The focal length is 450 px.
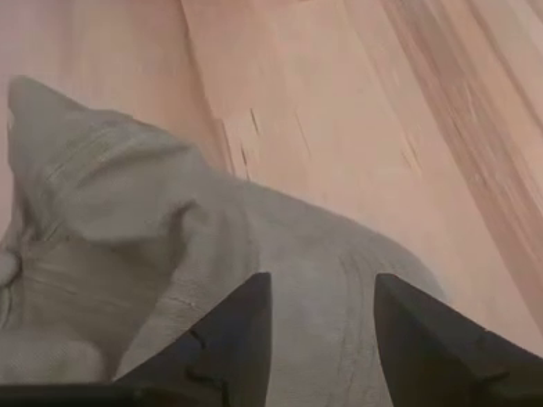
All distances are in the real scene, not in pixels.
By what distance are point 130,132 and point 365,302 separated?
0.370 feet

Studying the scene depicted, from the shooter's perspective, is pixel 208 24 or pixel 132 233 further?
pixel 208 24

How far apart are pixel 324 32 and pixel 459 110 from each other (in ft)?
0.291

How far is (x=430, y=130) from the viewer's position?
23.3 cm

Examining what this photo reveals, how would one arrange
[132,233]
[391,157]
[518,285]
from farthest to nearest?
[391,157], [518,285], [132,233]

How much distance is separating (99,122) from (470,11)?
0.219 metres

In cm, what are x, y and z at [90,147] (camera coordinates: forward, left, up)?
(17.0, 6.7, 2.1)

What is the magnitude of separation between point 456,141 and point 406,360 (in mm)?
173

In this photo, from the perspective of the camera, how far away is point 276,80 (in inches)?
9.89

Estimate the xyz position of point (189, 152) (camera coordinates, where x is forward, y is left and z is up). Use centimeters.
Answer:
(17.1, 3.1, 1.9)

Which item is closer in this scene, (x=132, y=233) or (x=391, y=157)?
(x=132, y=233)

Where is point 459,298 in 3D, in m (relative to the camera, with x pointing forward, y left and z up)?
(0.198, -0.085, -0.043)

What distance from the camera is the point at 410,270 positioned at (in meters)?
0.193

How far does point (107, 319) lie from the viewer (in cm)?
19.0

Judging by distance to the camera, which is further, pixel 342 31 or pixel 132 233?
pixel 342 31

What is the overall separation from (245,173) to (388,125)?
0.079 meters

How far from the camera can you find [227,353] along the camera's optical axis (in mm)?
65

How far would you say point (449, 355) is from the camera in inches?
2.66

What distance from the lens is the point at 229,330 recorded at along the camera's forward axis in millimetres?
73

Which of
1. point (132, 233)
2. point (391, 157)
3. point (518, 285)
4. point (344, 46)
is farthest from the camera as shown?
point (344, 46)

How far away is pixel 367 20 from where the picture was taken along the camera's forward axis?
0.264 meters

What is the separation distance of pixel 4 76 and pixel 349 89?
19.7 cm

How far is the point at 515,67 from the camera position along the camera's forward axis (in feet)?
0.804
